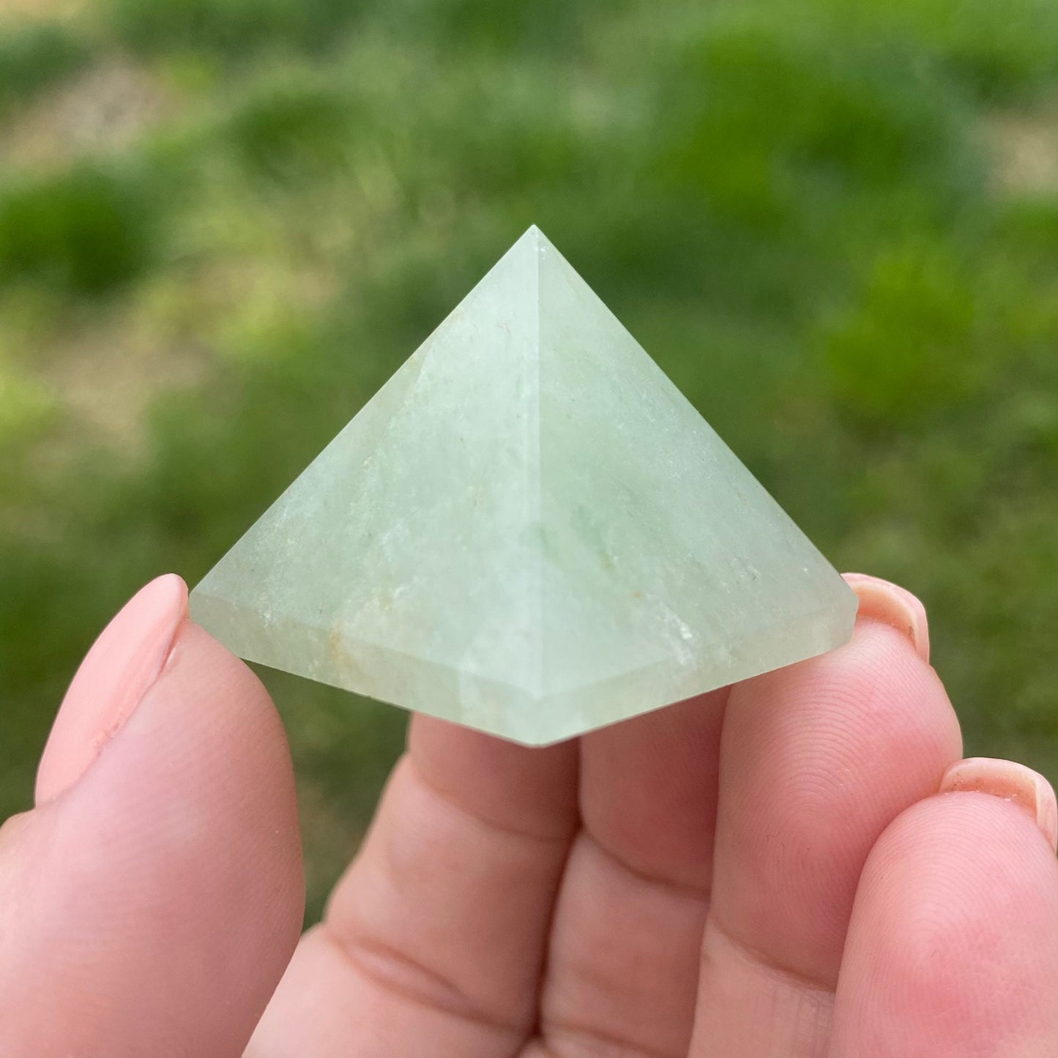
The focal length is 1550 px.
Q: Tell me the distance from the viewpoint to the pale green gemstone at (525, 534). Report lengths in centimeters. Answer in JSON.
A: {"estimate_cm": 9.4}
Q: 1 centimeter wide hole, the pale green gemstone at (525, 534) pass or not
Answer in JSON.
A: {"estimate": false}
